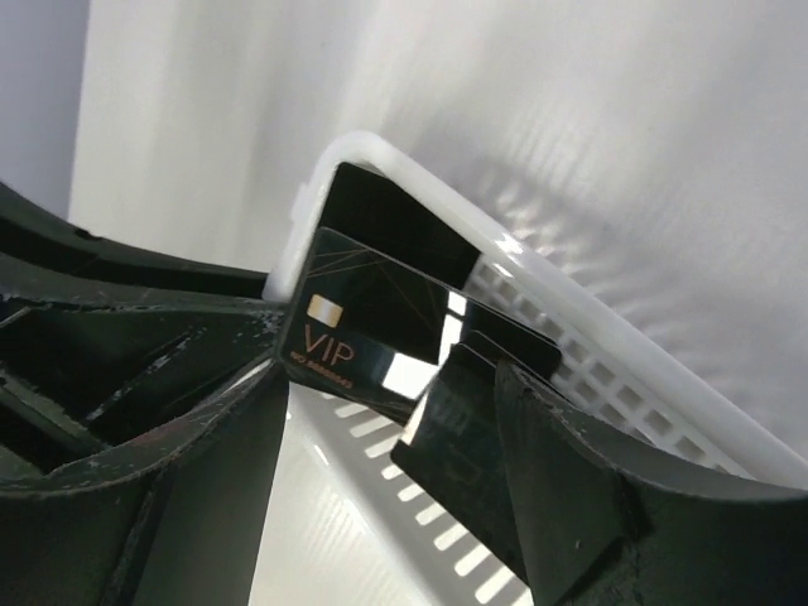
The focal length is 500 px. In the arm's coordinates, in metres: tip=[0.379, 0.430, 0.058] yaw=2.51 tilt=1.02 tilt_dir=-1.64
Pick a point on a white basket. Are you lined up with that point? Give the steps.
White basket: at (615, 373)
Going straight down, the gripper lands at: (416, 368)
Gap right in the picture ≈ 0.054 m
Gap up in the picture ≈ 0.002 m
Picture right, in the arm's axes = (cos(yaw), sin(yaw)) = (cos(2.51), sin(2.51)) = (-0.807, 0.590)
Picture up, in the arm's axes = (-sin(yaw), cos(yaw)) = (-0.590, -0.807)
Move = gap right × picture right + gap up × picture up = 0.054 × (-0.807, 0.590) + 0.002 × (-0.590, -0.807) = (-0.045, 0.030) m
Goal = tip + move = (0.379, 0.430) + (-0.045, 0.030) = (0.334, 0.460) m
Length of the move = √((-0.045)² + 0.030²) = 0.054 m
Lined up (within 0.02 m)? 0.054 ≥ 0.02, so no
